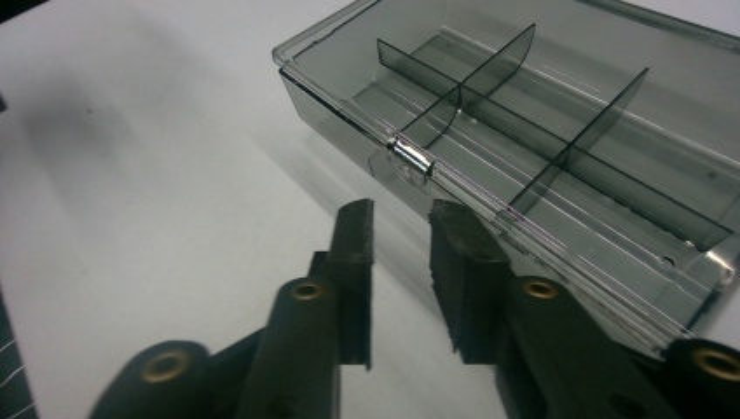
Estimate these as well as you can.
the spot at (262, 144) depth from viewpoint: 22 centimetres.
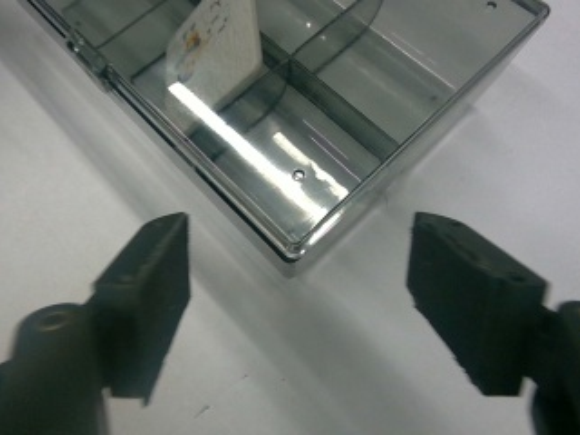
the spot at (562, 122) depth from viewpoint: 18 centimetres.
